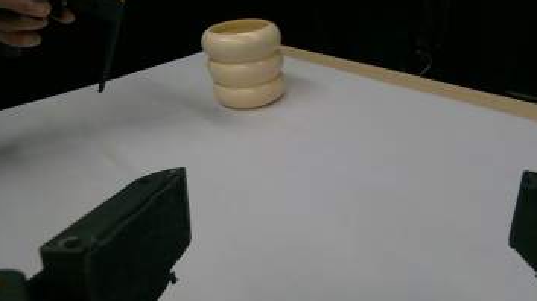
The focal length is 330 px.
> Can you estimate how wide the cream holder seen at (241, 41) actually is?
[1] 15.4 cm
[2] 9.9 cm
2
